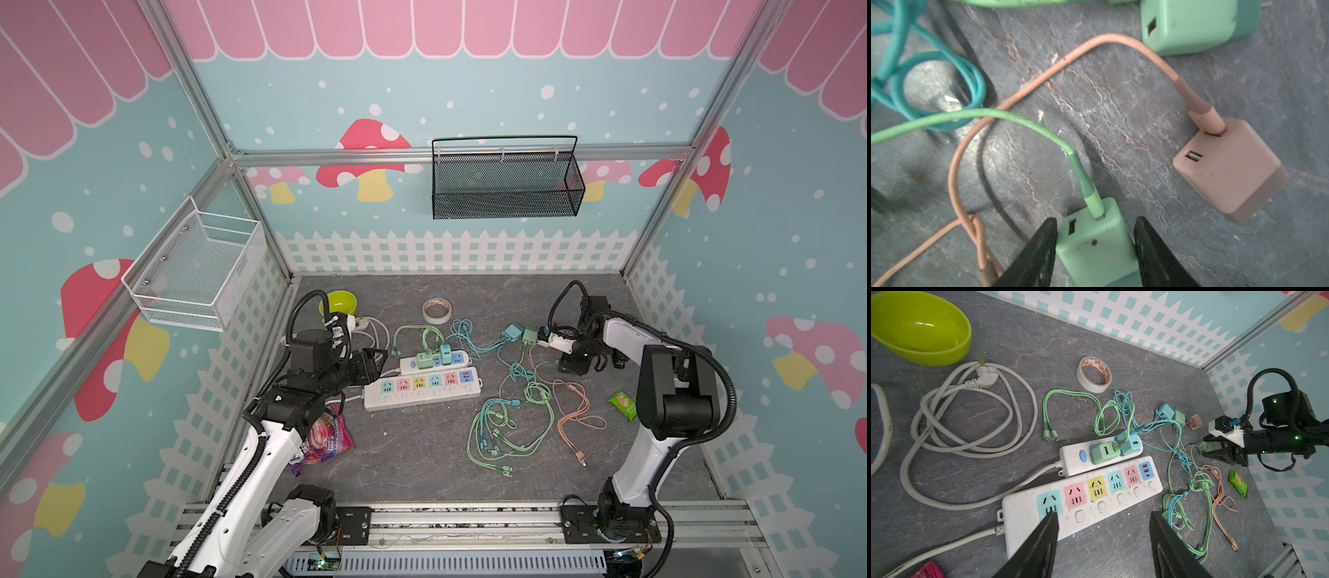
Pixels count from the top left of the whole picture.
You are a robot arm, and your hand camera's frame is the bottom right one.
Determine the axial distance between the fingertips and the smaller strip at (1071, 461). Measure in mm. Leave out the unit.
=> 166
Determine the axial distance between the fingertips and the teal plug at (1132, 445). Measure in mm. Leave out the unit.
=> 192
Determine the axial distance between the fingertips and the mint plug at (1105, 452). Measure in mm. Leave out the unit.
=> 160
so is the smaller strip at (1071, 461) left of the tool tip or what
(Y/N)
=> Y.
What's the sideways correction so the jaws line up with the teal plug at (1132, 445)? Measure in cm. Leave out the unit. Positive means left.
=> -5.8
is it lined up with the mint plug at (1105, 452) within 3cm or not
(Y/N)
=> N.
